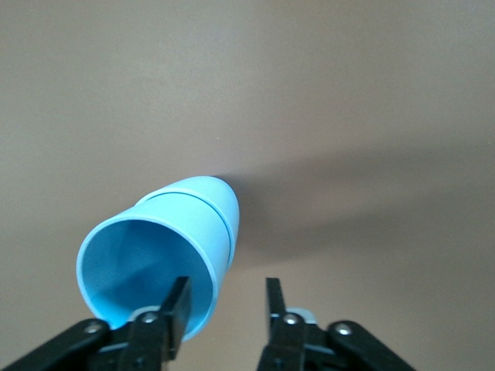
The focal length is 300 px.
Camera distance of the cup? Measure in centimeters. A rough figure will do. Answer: 16
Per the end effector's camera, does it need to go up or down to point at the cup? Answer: up
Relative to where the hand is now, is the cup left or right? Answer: left
